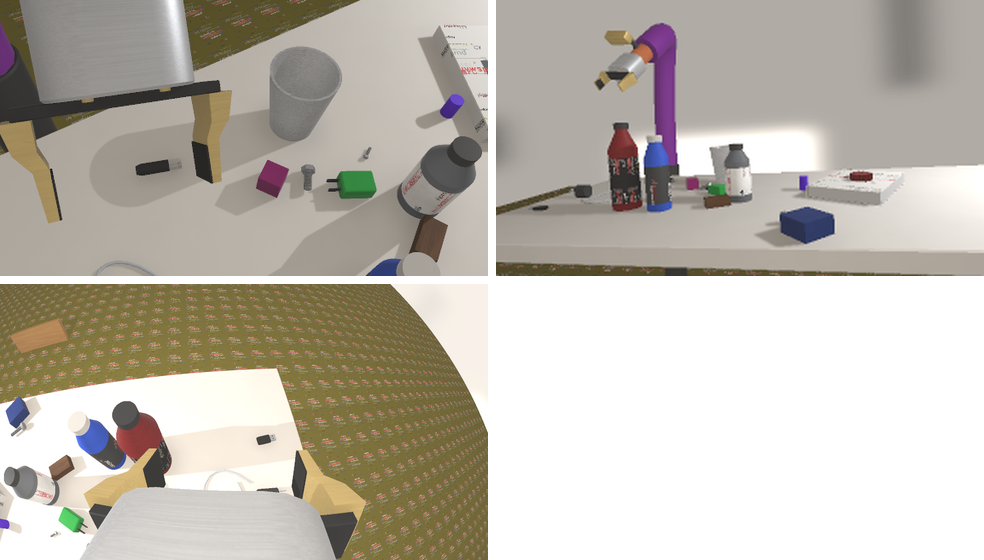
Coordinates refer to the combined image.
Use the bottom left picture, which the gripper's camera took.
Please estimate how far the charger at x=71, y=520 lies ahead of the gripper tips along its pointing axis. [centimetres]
9.6 centimetres.
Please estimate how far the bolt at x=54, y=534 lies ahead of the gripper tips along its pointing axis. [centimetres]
7.4 centimetres.
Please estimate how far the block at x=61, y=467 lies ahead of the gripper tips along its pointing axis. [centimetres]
16.1 centimetres.
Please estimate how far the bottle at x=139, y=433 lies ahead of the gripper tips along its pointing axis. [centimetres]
11.8 centimetres.
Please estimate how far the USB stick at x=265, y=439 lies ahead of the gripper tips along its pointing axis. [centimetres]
28.2 centimetres.
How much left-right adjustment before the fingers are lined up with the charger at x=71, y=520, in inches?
Left by 11.2 inches.
